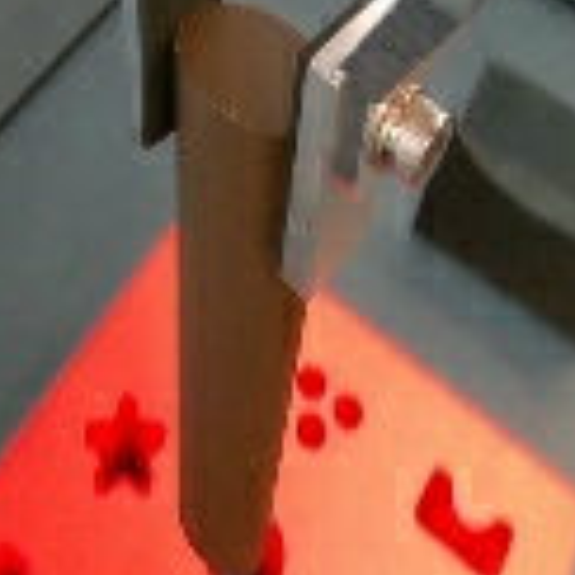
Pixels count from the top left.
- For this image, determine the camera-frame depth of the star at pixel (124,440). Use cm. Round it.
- 36 cm
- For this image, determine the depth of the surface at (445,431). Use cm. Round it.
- 36 cm
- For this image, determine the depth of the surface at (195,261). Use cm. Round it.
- 17 cm
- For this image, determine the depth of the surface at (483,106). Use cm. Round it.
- 52 cm
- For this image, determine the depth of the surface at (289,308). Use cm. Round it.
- 18 cm
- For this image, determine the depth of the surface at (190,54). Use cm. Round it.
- 15 cm
